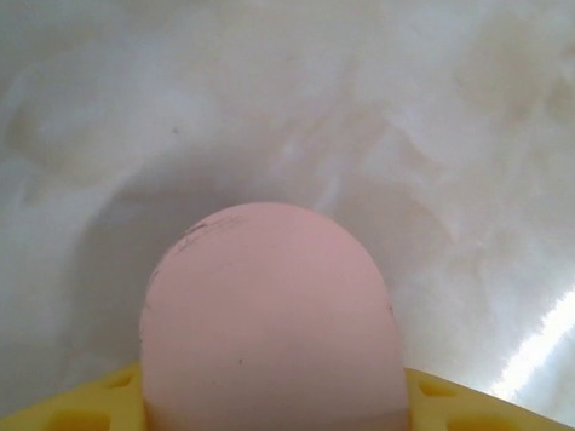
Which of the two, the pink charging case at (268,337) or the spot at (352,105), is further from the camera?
the spot at (352,105)
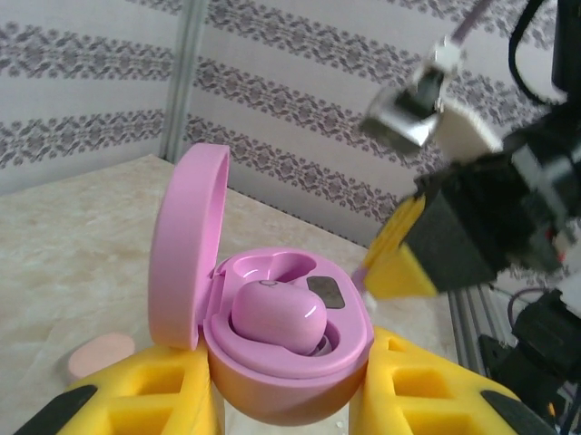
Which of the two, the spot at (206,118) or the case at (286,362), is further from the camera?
the spot at (206,118)
